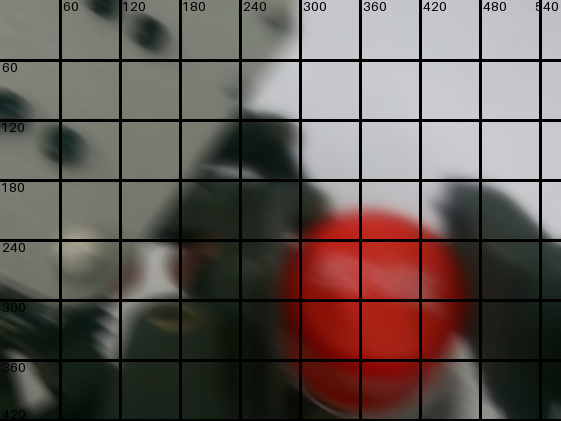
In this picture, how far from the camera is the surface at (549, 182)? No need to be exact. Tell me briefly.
About 0.32 metres from the camera.
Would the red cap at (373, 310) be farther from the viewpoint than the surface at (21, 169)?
yes
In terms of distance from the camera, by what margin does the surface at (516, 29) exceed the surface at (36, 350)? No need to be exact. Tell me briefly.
by 0.28 metres
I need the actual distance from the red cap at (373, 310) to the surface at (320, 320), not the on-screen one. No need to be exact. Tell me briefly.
It comes to 0.01 metres.
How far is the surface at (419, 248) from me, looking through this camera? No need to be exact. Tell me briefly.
I'd say 0.10 metres.
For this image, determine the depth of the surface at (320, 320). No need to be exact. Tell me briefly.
Estimated at 0.09 metres.
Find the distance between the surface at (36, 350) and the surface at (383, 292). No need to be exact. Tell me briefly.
About 0.06 metres apart.
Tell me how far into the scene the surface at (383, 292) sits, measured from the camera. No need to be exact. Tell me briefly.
Looks like 0.09 metres.
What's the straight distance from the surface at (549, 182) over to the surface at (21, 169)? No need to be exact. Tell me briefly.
Close to 0.32 metres.
